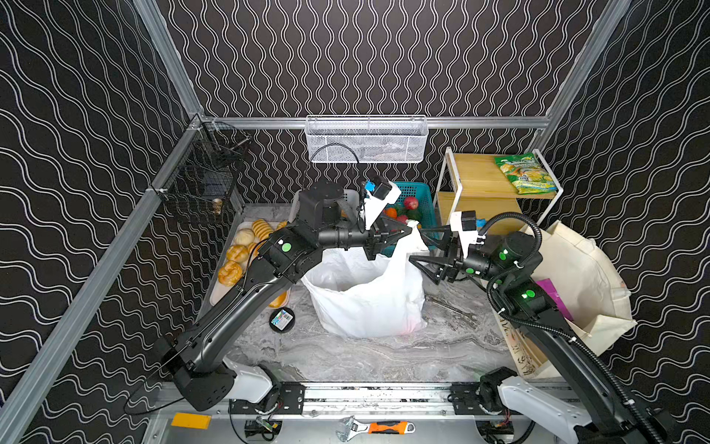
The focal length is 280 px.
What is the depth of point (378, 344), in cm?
85.8
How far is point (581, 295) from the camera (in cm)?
79.2
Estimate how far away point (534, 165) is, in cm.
83.1
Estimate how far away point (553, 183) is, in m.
0.794
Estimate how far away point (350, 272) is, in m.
0.839
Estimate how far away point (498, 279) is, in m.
0.556
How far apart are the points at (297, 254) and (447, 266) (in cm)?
28.5
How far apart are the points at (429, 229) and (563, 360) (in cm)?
32.9
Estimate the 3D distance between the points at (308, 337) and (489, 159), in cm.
81.4
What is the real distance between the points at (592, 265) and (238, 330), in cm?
90.1
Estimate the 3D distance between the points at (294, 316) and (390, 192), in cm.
60.0
